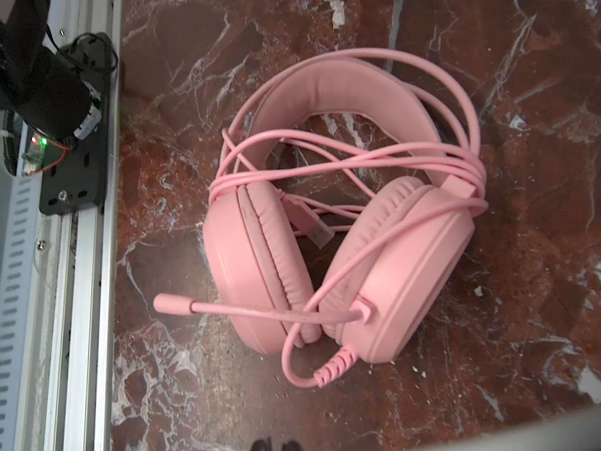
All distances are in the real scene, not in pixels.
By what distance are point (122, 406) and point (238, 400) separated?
101 millimetres

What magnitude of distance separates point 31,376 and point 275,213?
0.278m

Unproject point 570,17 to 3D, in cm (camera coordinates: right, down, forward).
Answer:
(20.6, -14.8, 30.3)

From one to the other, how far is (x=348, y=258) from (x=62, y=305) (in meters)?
0.281

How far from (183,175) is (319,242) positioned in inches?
5.91

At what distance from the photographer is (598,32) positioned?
294 mm

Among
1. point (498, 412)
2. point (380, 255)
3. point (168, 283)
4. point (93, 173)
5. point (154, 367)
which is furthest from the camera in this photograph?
point (93, 173)

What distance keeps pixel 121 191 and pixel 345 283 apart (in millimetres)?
262

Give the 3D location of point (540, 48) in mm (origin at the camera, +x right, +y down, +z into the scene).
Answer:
(183, -126, 299)

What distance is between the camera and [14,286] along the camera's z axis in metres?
0.318

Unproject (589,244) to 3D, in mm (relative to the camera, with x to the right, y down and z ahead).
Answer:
(187, 13, 245)

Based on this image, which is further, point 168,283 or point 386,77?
point 168,283

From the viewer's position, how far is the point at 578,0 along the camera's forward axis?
0.306 metres

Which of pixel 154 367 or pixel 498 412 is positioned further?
pixel 154 367

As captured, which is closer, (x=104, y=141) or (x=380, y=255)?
(x=380, y=255)

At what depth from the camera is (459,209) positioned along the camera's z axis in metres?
0.180

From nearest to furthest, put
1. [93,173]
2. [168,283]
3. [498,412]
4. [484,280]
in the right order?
[498,412], [484,280], [168,283], [93,173]

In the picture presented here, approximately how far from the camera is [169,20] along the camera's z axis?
0.398m

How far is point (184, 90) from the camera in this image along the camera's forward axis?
1.180ft

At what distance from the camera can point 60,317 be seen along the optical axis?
30.1 cm

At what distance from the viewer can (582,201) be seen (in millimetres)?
255

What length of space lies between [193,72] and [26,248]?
23.6 centimetres

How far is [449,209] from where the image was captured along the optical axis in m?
0.174
